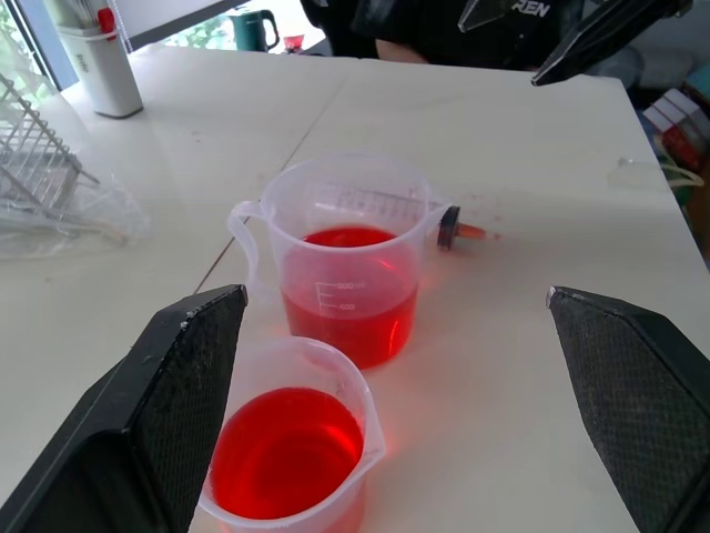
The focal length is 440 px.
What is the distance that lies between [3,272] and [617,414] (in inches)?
16.66

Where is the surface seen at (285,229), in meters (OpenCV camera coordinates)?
(-0.044, -0.025, 0.275)

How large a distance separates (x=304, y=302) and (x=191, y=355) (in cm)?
17.7

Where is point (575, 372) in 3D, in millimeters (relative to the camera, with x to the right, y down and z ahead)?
(45, 21, 90)

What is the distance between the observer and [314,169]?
277 mm

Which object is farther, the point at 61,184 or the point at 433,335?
the point at 61,184

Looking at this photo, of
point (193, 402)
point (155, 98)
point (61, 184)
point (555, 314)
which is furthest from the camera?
point (155, 98)

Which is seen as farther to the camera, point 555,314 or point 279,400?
point 279,400

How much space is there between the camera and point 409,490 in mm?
226

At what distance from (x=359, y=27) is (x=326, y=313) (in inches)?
34.58

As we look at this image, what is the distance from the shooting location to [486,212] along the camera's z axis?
1.289 feet

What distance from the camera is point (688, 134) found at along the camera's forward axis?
124.8 cm

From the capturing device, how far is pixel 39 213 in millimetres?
339

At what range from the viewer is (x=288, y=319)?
0.28 meters

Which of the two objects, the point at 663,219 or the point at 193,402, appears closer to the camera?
the point at 193,402

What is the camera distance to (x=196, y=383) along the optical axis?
0.07 m

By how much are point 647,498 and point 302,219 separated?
0.805ft

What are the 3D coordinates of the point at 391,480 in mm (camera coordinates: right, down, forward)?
(19, 112, 231)

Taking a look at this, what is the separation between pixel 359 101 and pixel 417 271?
388 mm

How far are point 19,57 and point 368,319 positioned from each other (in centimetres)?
31.4

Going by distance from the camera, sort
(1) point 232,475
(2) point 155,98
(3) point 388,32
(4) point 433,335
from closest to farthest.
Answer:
1. (1) point 232,475
2. (4) point 433,335
3. (2) point 155,98
4. (3) point 388,32

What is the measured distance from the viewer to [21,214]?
1.071 feet

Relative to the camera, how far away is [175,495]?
65 mm
